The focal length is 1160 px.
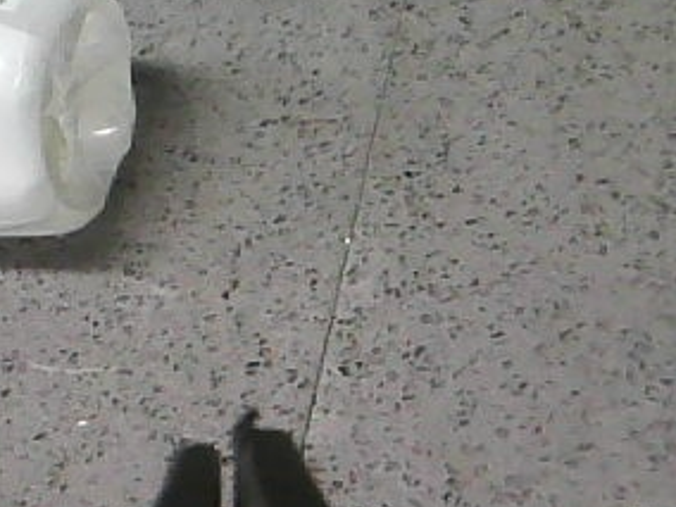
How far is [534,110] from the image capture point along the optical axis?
1.033 ft

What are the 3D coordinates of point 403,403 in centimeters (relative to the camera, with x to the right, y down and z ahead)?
(1.5, 3.4, 27.0)

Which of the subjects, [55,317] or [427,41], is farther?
[427,41]

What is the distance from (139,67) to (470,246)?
120mm

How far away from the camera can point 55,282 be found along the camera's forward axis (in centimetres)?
30.2

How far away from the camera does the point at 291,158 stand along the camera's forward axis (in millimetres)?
317

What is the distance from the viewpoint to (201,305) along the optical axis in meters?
0.292

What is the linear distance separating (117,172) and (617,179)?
0.133m

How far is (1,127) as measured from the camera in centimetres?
24.8

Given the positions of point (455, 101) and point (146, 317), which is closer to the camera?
point (146, 317)

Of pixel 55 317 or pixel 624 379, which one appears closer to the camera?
pixel 624 379

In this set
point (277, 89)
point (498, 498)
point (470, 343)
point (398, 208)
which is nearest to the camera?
point (498, 498)

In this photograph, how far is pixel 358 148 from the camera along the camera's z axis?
1.037ft

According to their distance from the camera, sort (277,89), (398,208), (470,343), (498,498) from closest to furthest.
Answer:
(498,498), (470,343), (398,208), (277,89)

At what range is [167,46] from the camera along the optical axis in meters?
0.350

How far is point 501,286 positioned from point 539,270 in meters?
0.010

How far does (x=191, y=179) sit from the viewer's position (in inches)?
12.48

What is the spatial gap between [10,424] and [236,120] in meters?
0.106

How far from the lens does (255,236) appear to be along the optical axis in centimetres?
30.3

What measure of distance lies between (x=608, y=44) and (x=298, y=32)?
8.8 centimetres

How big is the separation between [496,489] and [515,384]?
0.026 m

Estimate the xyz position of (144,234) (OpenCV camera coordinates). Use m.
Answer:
(-0.052, -0.005, 0.308)

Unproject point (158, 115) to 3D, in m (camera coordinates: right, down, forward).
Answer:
(-0.052, -0.040, 0.334)
